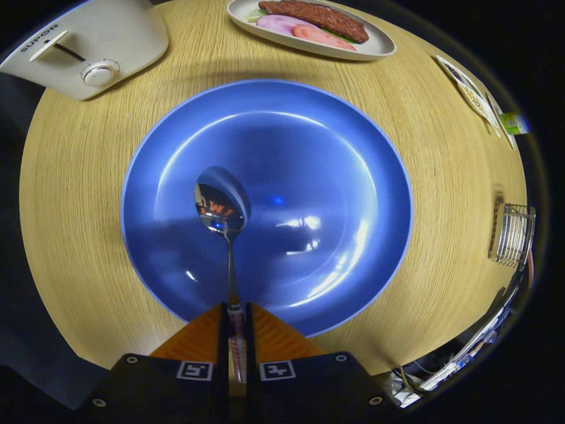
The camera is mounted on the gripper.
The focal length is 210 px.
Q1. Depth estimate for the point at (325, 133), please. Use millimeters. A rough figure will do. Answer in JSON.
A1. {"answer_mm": 153}

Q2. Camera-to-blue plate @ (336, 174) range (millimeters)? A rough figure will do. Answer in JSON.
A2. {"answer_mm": 158}

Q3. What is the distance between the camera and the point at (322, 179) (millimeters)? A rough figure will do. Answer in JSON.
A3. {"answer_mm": 158}

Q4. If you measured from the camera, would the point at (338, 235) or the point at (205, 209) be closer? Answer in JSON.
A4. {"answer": "point at (205, 209)"}

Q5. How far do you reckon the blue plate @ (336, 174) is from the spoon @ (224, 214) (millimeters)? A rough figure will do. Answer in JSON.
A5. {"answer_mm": 90}

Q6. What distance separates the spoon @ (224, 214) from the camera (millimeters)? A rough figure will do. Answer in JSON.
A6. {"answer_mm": 135}

